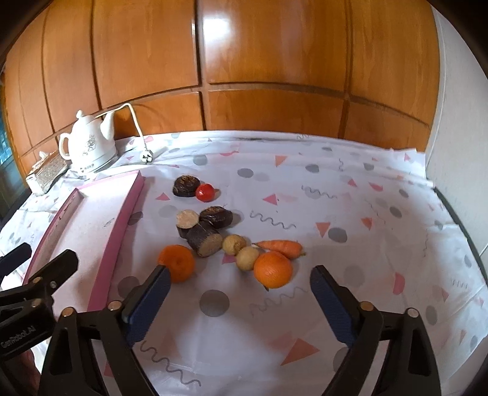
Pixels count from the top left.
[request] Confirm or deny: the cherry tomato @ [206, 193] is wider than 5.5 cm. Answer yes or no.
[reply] no
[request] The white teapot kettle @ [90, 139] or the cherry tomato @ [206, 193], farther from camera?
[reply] the white teapot kettle
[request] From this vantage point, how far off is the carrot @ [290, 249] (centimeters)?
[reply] approx. 20.3 cm
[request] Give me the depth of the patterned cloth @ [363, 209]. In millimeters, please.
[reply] approx. 268 mm
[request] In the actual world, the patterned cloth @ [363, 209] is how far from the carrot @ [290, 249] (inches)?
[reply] approx. 6.8 in
